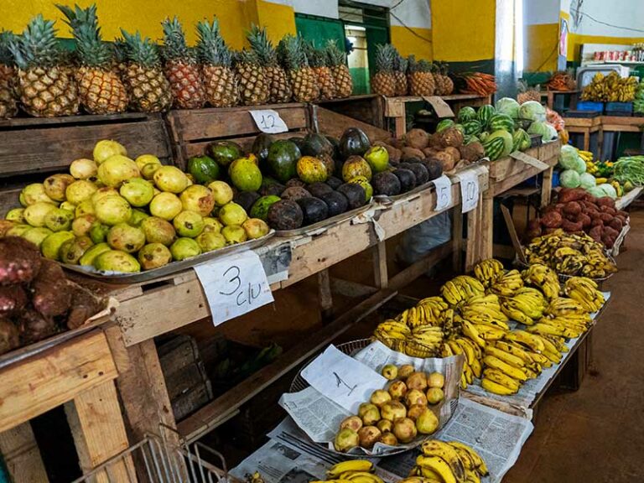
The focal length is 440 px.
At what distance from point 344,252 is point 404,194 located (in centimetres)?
57

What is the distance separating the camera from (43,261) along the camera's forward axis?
1.16 metres

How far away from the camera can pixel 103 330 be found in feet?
3.87

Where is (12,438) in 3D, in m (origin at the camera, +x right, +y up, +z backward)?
(-1.12, -0.71, -1.57)

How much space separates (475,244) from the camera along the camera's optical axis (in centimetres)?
338

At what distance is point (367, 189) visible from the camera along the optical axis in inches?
87.3

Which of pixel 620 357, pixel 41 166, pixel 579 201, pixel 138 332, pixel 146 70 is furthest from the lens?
pixel 579 201

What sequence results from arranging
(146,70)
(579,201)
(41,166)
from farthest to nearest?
(579,201) → (146,70) → (41,166)

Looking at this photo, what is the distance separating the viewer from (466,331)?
7.97 feet

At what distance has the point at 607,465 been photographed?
2217mm

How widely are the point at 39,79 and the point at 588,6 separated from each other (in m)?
13.6

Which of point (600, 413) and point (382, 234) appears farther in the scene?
point (600, 413)

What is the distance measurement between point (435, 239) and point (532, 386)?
7.82 feet

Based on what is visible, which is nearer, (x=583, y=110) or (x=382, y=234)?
(x=382, y=234)

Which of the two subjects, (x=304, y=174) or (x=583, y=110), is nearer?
(x=304, y=174)

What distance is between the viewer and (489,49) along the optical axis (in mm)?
6805

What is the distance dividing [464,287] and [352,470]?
1.67 metres

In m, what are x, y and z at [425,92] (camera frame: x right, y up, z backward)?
(1.15, 1.65, -4.82)

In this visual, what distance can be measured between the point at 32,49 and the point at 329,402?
2.12 m

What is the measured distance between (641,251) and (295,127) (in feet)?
14.4

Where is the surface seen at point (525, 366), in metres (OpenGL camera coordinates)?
(1.03, -0.64, -2.21)

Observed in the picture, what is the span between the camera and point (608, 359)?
3113mm

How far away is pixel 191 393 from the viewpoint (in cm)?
216
